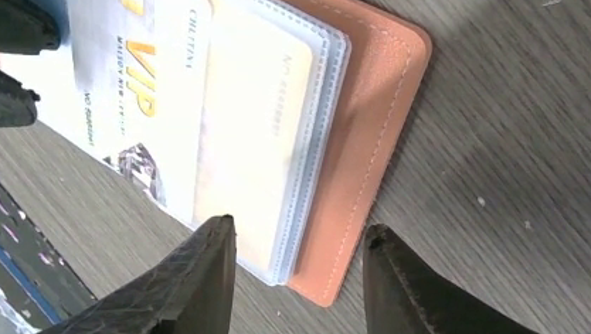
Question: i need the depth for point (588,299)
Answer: 142 millimeters

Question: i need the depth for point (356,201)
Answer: 162 millimeters

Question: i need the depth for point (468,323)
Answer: 83 millimeters

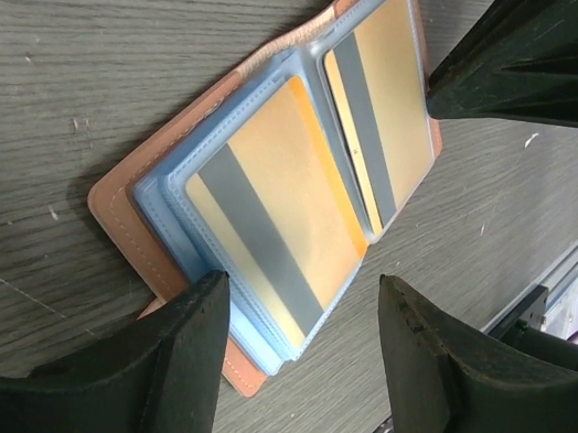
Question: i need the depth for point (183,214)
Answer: 129 millimeters

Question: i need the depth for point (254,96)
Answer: 140 millimeters

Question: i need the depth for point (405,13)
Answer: 182 millimeters

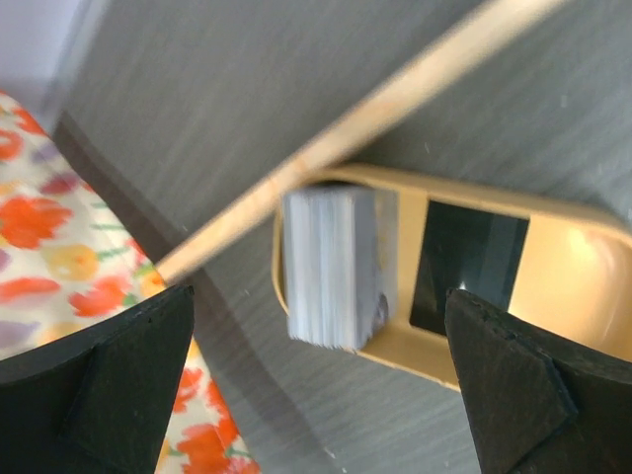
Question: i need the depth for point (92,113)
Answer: 355 millimeters

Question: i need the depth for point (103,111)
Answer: 349 millimeters

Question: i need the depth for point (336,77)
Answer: 249 millimeters

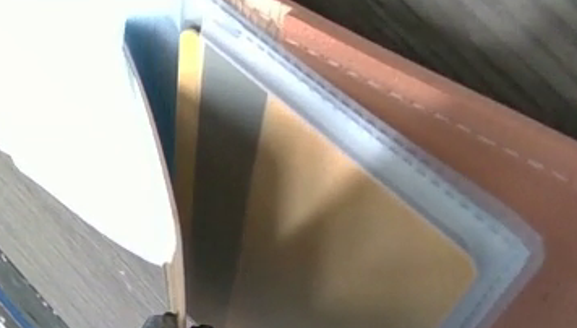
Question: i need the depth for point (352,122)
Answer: 102 millimeters

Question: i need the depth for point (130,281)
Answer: 218 millimeters

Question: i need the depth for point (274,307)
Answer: 138 millimeters

